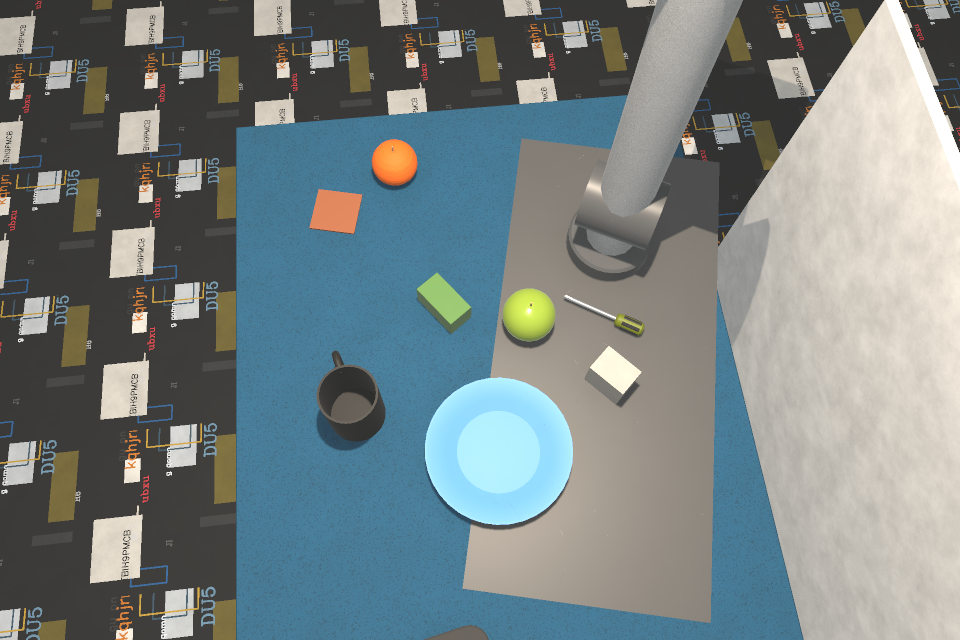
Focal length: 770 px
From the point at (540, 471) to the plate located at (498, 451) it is 63 mm.
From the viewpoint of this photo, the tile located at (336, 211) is 1192 mm away.
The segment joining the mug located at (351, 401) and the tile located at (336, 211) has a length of 305 mm.
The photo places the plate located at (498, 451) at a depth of 1060 mm.
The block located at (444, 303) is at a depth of 1100 mm.
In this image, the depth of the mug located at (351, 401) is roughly 1082 mm.
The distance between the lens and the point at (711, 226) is 1199 mm.
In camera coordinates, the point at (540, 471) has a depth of 1048 mm.
